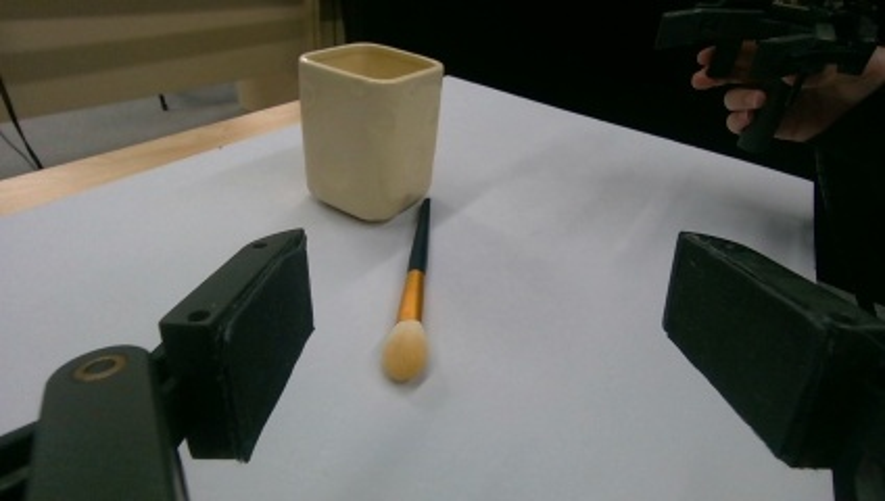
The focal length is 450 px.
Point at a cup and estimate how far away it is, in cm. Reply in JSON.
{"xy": [370, 84], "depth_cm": 28.5}
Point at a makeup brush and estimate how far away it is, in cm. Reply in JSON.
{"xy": [403, 358], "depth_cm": 23.3}
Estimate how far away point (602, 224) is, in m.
0.39
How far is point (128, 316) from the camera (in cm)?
25.4
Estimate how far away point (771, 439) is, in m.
0.06
